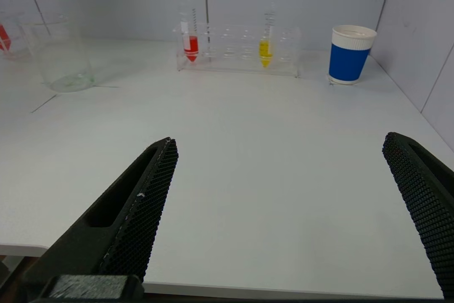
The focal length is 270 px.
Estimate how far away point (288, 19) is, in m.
0.635
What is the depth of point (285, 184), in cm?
29.7
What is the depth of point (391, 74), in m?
0.552
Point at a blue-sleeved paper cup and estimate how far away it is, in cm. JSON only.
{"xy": [353, 37], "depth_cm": 45.6}
